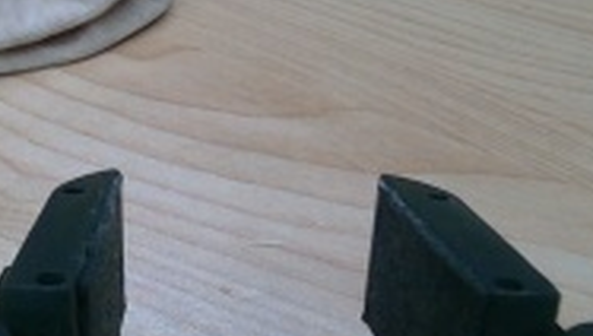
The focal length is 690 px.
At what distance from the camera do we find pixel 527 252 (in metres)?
0.169

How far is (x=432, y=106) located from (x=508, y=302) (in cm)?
12.9

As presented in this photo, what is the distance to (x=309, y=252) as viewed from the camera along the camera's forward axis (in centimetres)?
16.3

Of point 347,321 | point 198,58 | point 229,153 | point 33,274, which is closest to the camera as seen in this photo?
point 33,274

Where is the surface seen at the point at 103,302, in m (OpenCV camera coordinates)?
(-0.025, 0.017, 0.085)

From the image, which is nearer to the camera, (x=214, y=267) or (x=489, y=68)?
(x=214, y=267)

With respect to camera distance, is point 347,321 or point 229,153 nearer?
point 347,321

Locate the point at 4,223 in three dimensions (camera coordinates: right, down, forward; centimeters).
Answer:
(-7.1, 1.3, 15.9)

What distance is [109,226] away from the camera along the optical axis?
9.3cm

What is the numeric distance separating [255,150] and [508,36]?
93 mm

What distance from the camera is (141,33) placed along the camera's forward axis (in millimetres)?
212

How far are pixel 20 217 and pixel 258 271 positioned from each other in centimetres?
6.0

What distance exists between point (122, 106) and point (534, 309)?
5.49 inches

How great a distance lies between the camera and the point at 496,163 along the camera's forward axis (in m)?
0.188

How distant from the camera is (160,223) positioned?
6.47 inches

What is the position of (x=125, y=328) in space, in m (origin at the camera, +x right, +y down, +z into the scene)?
(-0.037, 0.035, 0.145)

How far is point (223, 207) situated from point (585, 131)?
10.1 centimetres

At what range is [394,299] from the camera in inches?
3.94

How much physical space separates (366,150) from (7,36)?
0.105 m

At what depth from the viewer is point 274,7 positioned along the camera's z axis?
0.226 m

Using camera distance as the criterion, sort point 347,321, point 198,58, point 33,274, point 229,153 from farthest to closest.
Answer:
point 198,58
point 229,153
point 347,321
point 33,274

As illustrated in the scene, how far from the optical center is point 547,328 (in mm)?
78

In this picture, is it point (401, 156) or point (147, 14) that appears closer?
point (401, 156)
